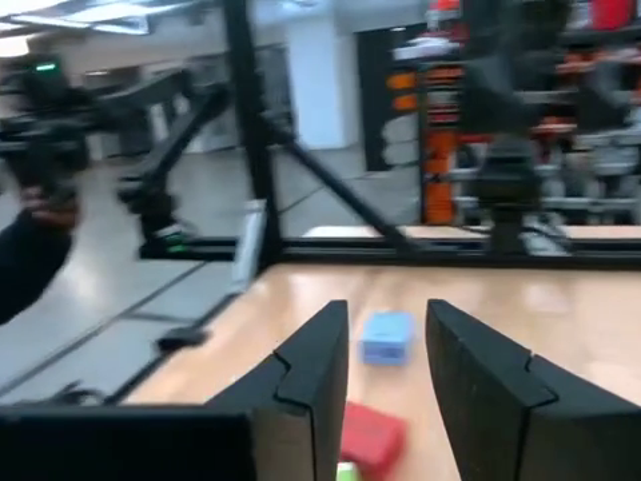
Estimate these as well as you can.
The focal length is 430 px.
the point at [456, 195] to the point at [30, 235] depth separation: 68.5 inches.
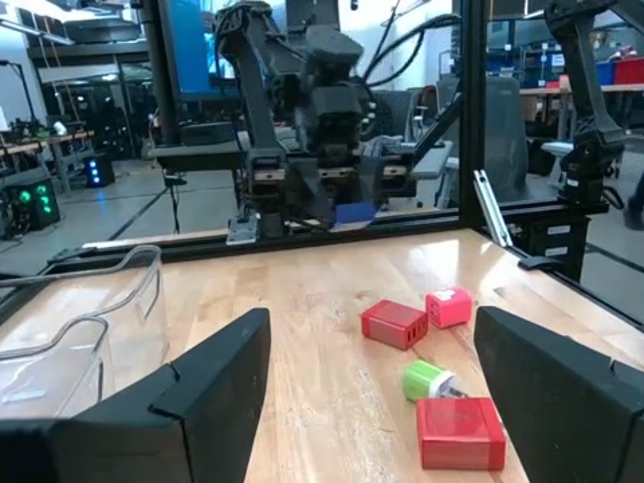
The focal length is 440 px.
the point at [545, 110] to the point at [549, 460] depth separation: 161.5 inches.
